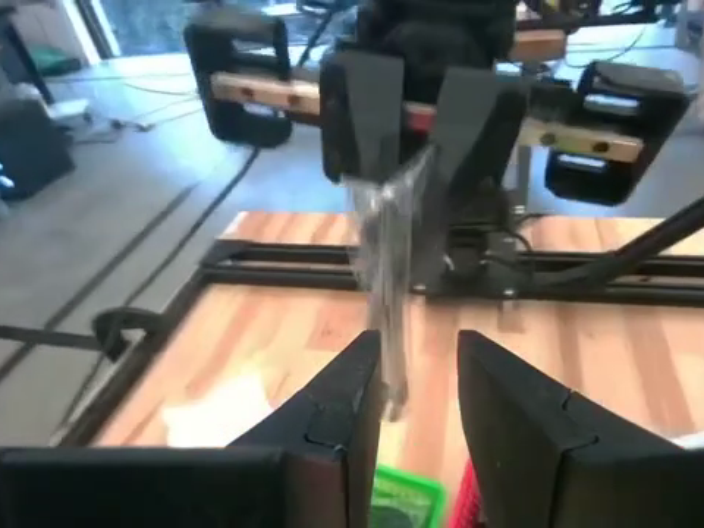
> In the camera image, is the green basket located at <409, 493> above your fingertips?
No.
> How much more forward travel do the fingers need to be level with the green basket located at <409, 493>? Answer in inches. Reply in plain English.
Looking down the gripper's axis, the fingertips are behind the green basket located at <409, 493> by 7.3 in.
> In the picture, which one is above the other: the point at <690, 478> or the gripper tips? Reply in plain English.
In the picture, the gripper tips are above the point at <690, 478>.
